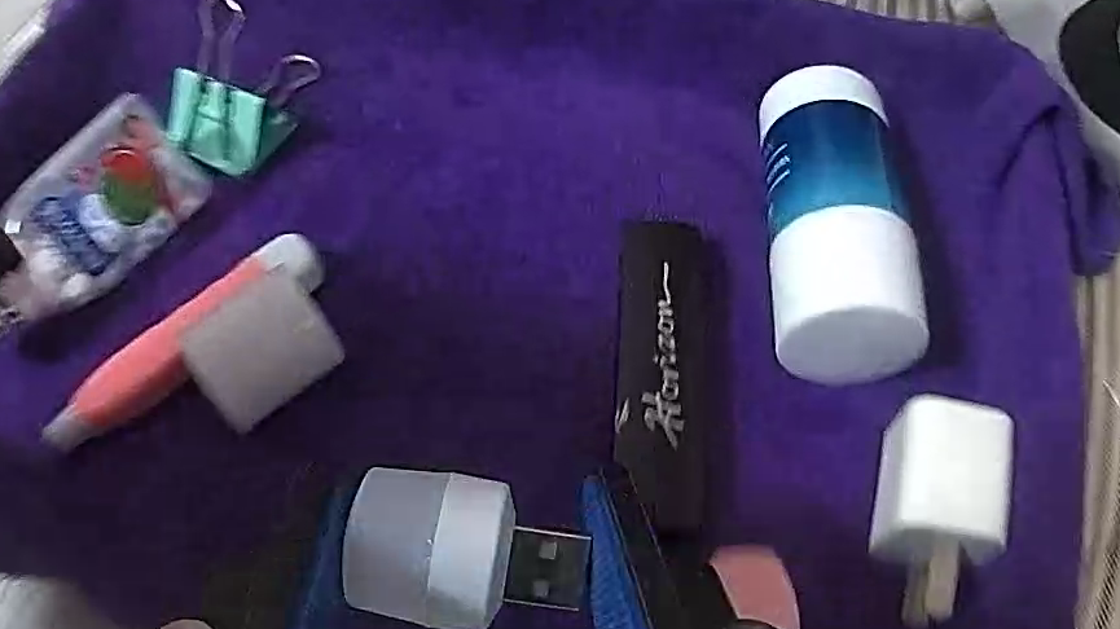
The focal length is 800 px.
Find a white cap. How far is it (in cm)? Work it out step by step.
Pixel: (253, 355)
Endpoints: (203, 391), (318, 307)
Size in pixels = √((318 − 203)² + (391 − 307)²) = 142 px
True size ≈ 3.3 cm
Distance = focal length × true size ÷ size in pixels = 800 × 3.3 ÷ 142 = 18.6 cm
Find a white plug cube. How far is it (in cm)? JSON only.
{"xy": [943, 489], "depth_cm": 13.3}
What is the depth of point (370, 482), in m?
0.113
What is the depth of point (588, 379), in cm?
18.6
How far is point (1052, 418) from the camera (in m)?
0.133
